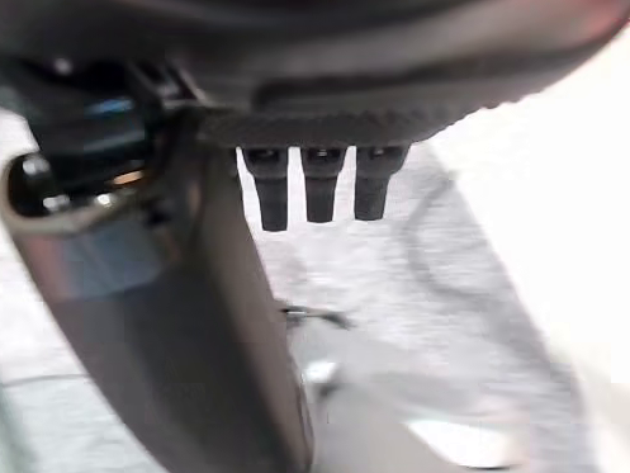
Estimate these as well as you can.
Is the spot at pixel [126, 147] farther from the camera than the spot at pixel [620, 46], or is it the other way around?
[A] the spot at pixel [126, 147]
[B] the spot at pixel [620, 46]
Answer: B
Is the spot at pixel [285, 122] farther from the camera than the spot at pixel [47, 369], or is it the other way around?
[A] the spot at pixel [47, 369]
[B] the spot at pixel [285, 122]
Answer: A
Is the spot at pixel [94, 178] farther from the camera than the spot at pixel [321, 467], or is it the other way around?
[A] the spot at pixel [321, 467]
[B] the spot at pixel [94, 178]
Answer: A
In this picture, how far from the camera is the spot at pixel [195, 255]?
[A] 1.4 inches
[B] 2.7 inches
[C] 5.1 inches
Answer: B
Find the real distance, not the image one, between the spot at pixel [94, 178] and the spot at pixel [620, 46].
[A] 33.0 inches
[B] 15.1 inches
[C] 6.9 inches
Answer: A
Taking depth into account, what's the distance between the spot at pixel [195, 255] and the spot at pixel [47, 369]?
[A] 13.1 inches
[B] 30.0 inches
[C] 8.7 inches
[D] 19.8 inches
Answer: D
